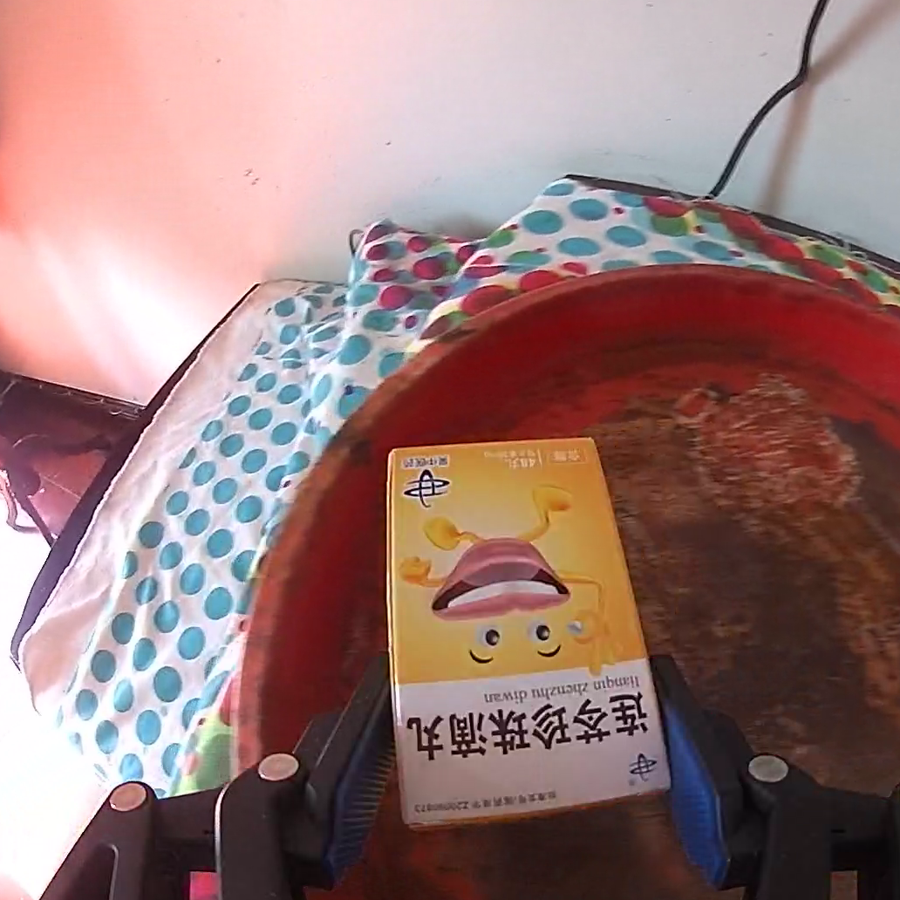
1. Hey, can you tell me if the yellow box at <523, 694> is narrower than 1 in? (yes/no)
No
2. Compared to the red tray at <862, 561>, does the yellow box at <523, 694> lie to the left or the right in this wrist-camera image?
Left
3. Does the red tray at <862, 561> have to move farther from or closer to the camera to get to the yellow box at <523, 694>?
Closer
